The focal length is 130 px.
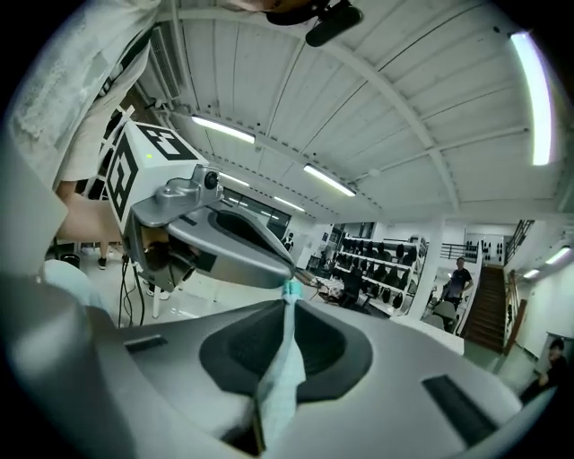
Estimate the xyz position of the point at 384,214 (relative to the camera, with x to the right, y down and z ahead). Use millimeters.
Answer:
(2549, -488, 3200)

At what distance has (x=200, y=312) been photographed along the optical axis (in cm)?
129.6

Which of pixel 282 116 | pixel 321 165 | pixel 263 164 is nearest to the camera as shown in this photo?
pixel 282 116

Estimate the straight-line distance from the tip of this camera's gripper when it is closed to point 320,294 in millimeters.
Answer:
3127

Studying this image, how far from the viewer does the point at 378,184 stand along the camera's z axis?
2.395 metres

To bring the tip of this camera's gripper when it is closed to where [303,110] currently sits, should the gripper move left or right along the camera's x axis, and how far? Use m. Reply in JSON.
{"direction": "right", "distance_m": 0.199}

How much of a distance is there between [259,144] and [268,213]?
3.287 metres

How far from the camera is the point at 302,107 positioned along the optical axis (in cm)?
144.6

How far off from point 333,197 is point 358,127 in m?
2.418

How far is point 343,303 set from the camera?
2.183m

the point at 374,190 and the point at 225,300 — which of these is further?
the point at 374,190

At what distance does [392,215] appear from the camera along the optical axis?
2977mm

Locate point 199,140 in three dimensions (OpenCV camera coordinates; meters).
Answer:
(-2.475, -2.542, 2.872)

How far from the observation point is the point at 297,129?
189.3 centimetres

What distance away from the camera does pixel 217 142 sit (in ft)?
9.342

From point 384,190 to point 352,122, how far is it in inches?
67.10

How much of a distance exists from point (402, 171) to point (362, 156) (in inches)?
28.81

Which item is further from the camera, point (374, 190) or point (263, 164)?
point (263, 164)

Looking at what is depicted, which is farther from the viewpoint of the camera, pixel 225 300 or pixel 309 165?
pixel 309 165

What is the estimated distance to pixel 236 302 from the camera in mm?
1906

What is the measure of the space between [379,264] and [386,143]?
2.172m

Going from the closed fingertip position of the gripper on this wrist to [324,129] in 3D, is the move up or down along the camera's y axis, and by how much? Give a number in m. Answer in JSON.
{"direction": "up", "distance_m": 1.608}

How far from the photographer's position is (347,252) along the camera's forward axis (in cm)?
340.1

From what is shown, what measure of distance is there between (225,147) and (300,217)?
3651mm

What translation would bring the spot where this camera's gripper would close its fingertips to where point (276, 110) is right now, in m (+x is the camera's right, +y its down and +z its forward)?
(-0.190, -1.890, 1.512)

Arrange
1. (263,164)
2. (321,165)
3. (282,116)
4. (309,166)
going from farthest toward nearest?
1. (263,164)
2. (321,165)
3. (309,166)
4. (282,116)

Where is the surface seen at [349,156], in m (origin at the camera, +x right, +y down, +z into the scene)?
(1.034, -1.329, 2.056)
